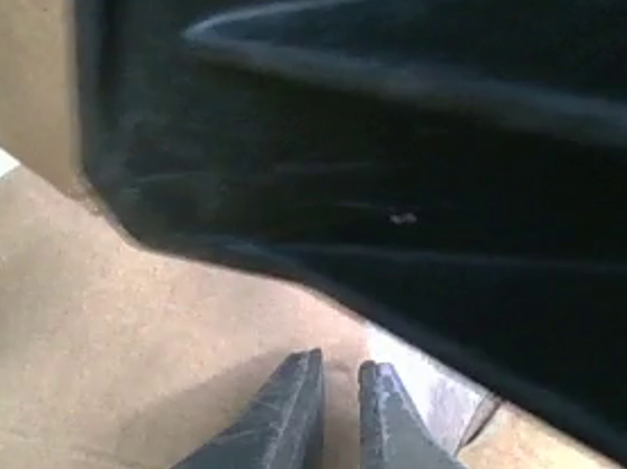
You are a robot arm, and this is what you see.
3D dist the spot at pixel (209, 361) to the spot at pixel (229, 327) (centimetres) = 0.7
the spot at pixel (19, 168) distance from lens (centimetres) = 15.1
the spot at pixel (526, 182) camera range (centimetres) = 5.8
depth at the spot at pixel (209, 361) (centimetres) = 15.0
camera-to-spot at pixel (229, 327) distance (centimetres) = 15.3
depth reading for the spot at pixel (44, 259) (centimetres) = 14.8
depth of the spot at pixel (492, 440) (centimetres) = 16.1
the spot at pixel (19, 168) to the spot at pixel (526, 182) dist (centimetres) = 11.3
